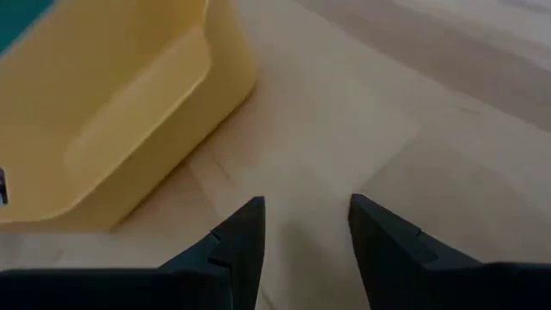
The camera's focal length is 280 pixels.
What's the depth to the point at column 459, row 156, in centimeters? Tell me briefly.
Roughly 10.5cm from the viewpoint.
Is the point at column 480, row 148 or the yellow tray at column 111, row 112 the nearer one? Tell me briefly.
The point at column 480, row 148 sits closer.
Depth of the point at column 46, row 239 from the viewer, in centimeters? Tell me briefly.
Its depth is about 17.7cm.
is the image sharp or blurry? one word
blurry
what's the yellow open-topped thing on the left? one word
bin
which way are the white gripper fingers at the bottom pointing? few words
they're black, pointing up
